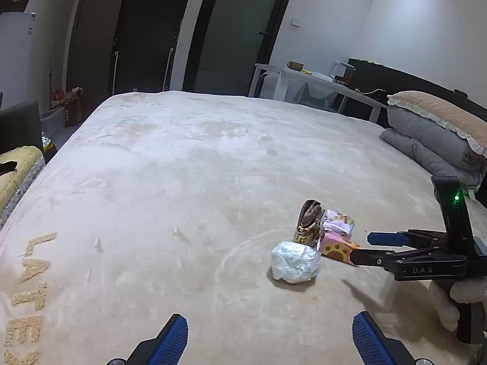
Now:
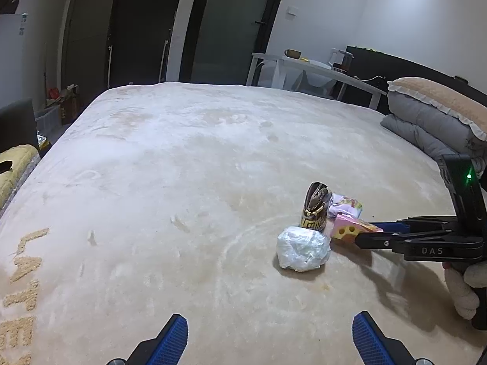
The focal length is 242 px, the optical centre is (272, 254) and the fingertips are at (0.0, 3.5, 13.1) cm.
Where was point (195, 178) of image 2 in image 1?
[196, 192]
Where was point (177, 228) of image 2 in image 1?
[178, 239]
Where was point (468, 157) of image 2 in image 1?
[459, 176]
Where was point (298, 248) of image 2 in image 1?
[290, 262]
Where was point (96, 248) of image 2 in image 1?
[102, 255]
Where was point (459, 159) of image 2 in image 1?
[448, 182]
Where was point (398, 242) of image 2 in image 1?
[390, 261]
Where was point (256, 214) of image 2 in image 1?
[252, 228]
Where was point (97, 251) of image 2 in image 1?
[103, 257]
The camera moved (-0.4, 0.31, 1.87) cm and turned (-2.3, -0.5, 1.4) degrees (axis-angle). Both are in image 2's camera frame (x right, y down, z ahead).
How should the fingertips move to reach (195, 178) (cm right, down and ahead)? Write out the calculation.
Same point in image 1: (196, 192)
Lens distortion: small
Corrected for the turn = (196, 192) rotated by (2.3, 0.5, -1.4) degrees = (196, 184)
Shift in y = 184 − 178 = 6 px, too small to triangulate
Depth by eye ≈ 32.1 cm
Right of the camera ≈ -10.9 cm
Down from the camera ≈ -10.8 cm
Offset = (right, down, depth) − fingertips = (-10.9, -10.8, 32.1) − (0.0, 3.5, 13.1) = (-10.9, -14.3, 19.0) cm
If I closed now, would that point be between the fingertips? no
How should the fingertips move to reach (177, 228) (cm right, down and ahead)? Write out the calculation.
Same point in image 1: (178, 239)
Lens distortion: small
Corrected for the turn = (178, 239) rotated by (2.3, 0.5, -1.4) degrees = (180, 232)
Shift in y = 232 − 228 = 4 px, too small to triangulate
Depth by eye ≈ 24.7 cm
Right of the camera ≈ -10.3 cm
Down from the camera ≈ -2.8 cm
Offset = (right, down, depth) − fingertips = (-10.3, -2.8, 24.7) − (0.0, 3.5, 13.1) = (-10.3, -6.3, 11.6) cm
If I closed now, would that point be between the fingertips? no
